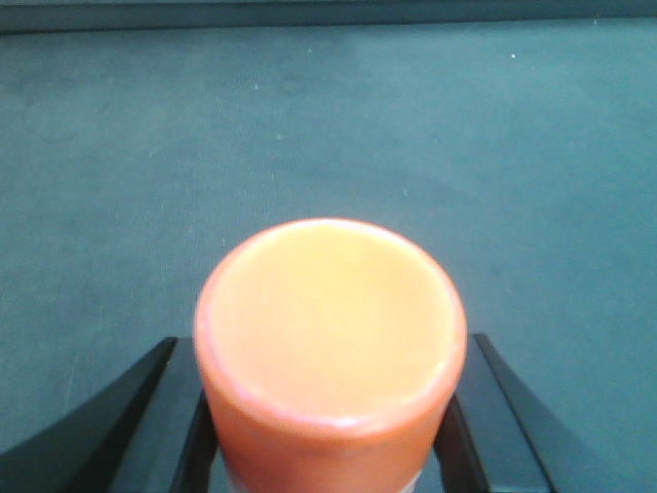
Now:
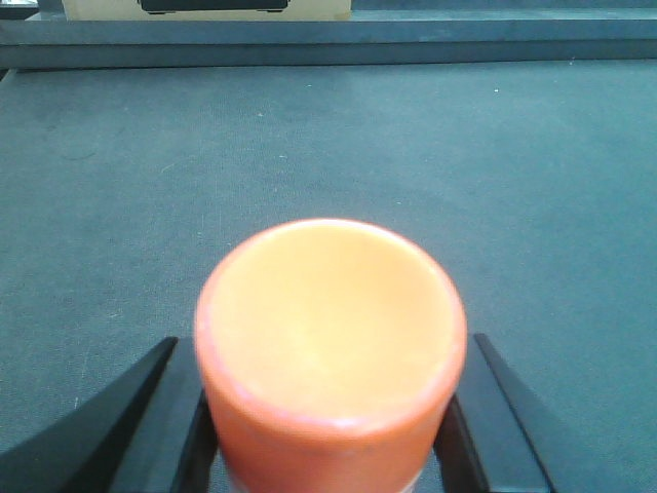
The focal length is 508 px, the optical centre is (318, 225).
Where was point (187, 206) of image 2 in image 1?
[177, 197]
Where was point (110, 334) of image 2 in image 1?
[95, 350]
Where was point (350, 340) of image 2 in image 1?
moved
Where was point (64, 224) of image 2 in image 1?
[45, 219]
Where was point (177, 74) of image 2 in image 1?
[165, 37]
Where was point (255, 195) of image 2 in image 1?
[250, 184]
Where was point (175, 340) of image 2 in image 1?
on the gripper
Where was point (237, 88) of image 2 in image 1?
[231, 54]
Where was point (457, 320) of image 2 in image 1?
on the gripper
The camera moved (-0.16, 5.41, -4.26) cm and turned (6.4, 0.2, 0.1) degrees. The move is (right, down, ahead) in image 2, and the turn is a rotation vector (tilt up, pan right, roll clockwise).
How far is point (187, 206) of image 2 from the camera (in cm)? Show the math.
Same point in image 1: (177, 197)
Lens distortion: small
With the camera's turn undone = (177, 197) rotated by (-6.4, -0.2, -0.1) degrees = (175, 254)
Parallax in y = 254 - 206 = 48 px
Pixels from centre = 254 - 225 = 29 px
Depth = (focal length * move down - pixels from centre * move ahead) / parallax = (508 * 5.41 - 29 * (-4.26)) / 48 = (2748.28 - (-123.54)) / 48 = 2871.82 / 48 = 59.8 cm
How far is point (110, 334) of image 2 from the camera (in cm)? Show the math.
Same point in image 1: (95, 350)
Lens distortion: small
With the camera's turn undone = (95, 350) rotated by (-6.4, -0.2, -0.1) degrees = (85, 413)
Parallax in y = 413 - 334 = 79 px
Pixels from centre = 413 - 225 = 188 px
Depth = (focal length * move down - pixels from centre * move ahead) / parallax = (508 * 5.41 - 188 * (-4.26)) / 79 = (2748.28 - (-800.88)) / 79 = 3549.16 / 79 = 44.9 cm
